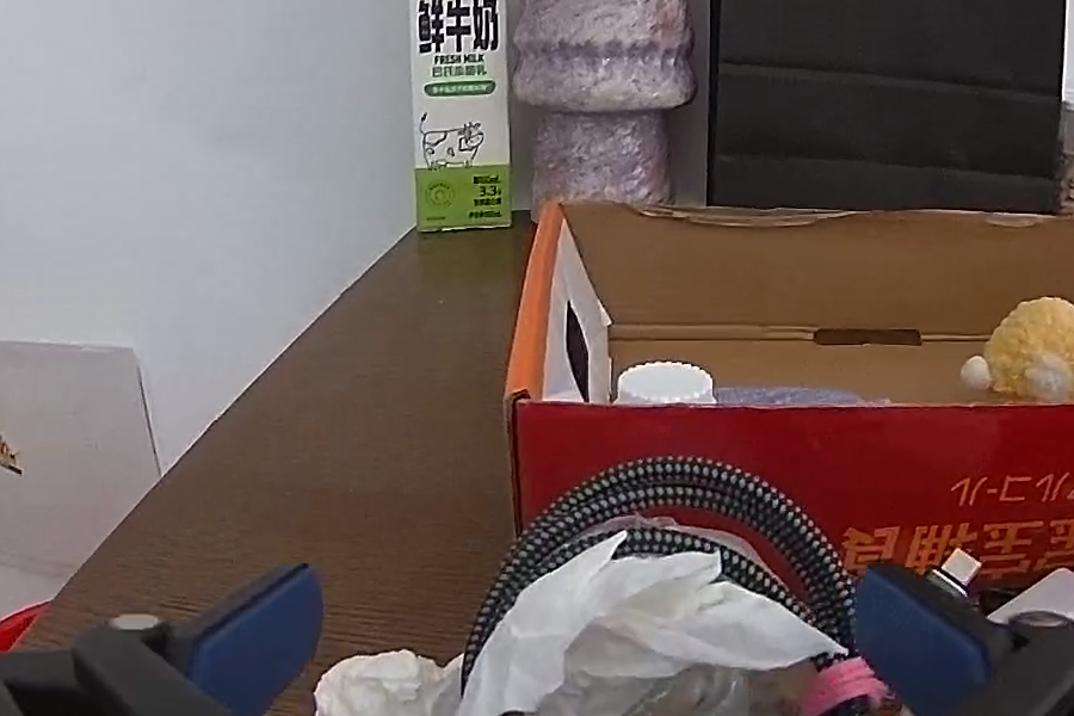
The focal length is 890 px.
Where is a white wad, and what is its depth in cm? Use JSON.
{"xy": [378, 704], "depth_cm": 19.4}
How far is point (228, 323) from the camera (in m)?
0.83
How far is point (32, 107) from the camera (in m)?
0.77
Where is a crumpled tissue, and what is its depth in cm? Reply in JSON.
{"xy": [647, 627], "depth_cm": 15.3}
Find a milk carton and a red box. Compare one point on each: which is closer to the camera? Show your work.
Milk carton: at (462, 78), depth ≈ 62.6 cm
Red box: at (957, 471), depth ≈ 22.3 cm
Depths: 22.3 < 62.6
Closer: red box
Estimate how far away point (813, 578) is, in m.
0.19
